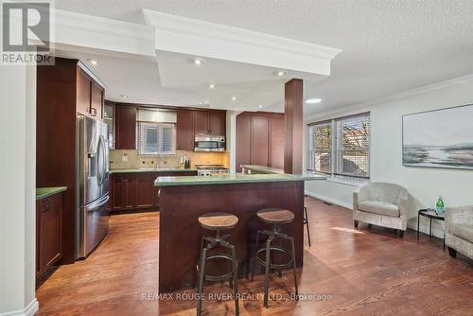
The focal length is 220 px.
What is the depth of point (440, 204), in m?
3.235
